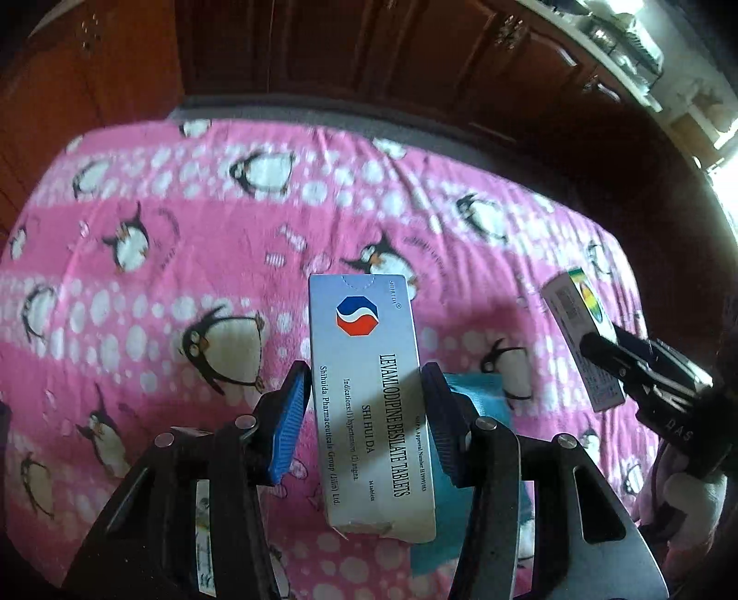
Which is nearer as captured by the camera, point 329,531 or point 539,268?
point 329,531

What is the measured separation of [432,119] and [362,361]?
1.238 m

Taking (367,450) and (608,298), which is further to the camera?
(608,298)

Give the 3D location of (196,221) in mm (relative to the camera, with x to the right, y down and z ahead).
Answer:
(-119, -57, 170)

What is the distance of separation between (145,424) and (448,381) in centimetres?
19.2

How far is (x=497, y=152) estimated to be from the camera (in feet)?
3.700

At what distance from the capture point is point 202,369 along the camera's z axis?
5.62 inches

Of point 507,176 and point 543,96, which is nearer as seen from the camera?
point 543,96

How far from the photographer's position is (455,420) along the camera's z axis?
78 millimetres

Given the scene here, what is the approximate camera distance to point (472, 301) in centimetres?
19.8

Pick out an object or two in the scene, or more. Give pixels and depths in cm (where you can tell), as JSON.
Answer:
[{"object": "white carton", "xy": [203, 531]}, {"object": "teal packet", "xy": [480, 397]}, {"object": "rainbow box", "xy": [571, 310], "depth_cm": 15.3}, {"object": "table", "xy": [139, 259], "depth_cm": 15.1}, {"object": "grey-blue tablet box", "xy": [369, 393], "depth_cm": 10.5}]

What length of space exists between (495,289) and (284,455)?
0.627 ft

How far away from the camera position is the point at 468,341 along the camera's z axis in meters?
0.187

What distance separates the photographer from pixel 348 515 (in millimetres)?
80

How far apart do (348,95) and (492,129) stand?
645mm

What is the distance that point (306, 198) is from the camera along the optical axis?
0.194m

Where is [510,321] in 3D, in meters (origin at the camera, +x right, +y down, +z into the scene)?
(0.113, 0.014, 0.201)

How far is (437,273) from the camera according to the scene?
199 mm
